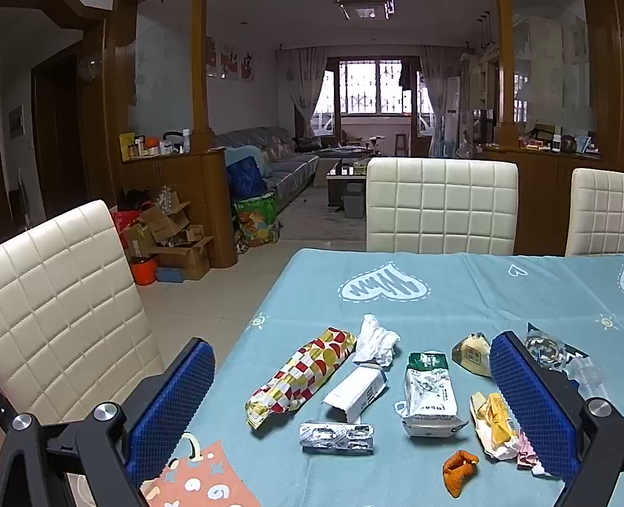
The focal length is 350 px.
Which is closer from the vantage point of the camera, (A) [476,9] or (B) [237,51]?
(A) [476,9]

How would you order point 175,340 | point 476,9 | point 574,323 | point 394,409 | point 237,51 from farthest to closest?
point 237,51 > point 476,9 > point 175,340 > point 574,323 > point 394,409

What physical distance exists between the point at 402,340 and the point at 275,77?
18.727ft

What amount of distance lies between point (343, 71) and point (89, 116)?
3950 millimetres

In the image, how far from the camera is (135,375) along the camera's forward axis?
2.227 feet

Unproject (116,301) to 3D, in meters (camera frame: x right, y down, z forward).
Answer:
(-0.414, 0.103, 0.639)

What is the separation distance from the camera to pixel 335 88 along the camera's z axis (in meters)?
4.996

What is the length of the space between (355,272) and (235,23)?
14.724 feet

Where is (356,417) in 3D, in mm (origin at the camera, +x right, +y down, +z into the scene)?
(46, 185, 356)

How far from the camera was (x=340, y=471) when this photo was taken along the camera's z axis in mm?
295

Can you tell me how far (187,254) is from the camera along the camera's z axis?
230.7cm

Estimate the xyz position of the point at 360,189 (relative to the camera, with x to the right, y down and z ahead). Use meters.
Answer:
(0.479, -0.639, 3.375)

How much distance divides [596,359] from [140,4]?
3.498 m

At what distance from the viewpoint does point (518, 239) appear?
1950 mm

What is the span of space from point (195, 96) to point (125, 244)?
1167mm

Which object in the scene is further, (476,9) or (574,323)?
(476,9)

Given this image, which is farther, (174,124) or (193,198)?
(174,124)

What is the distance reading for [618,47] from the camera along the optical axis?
4.008ft

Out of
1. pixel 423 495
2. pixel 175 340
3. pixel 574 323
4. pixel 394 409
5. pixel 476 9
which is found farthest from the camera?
pixel 476 9

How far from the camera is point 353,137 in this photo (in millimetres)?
5108

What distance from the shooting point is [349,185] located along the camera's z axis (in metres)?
3.413

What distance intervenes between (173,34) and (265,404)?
328.5cm

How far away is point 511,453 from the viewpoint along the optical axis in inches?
10.31
